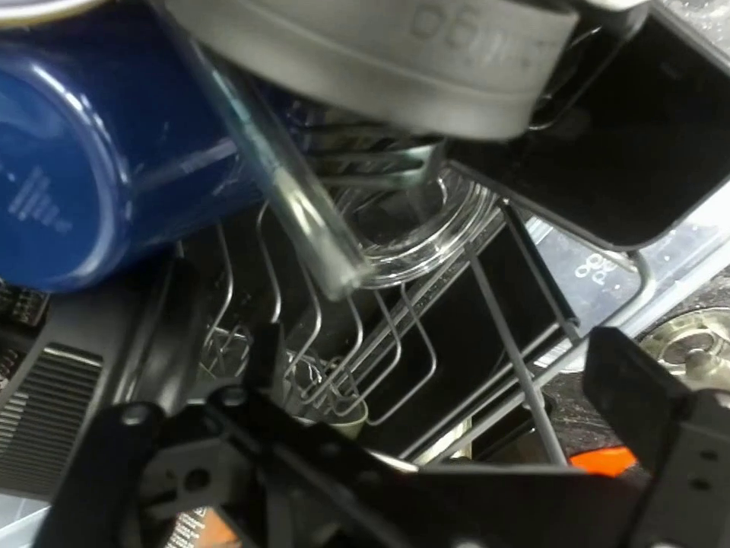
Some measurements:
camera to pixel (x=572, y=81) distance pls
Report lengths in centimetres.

25.8 cm

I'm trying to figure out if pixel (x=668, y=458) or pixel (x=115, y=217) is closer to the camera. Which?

pixel (x=668, y=458)

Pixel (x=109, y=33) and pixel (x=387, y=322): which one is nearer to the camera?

pixel (x=109, y=33)

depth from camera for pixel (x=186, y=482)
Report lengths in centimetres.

11.1 cm

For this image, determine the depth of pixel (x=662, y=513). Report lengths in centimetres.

7.7 cm

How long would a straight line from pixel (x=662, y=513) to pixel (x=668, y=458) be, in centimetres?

1.8 cm

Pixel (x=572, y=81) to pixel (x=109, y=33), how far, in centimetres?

20.3 cm

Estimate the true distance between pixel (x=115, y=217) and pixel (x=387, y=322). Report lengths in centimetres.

21.9 cm

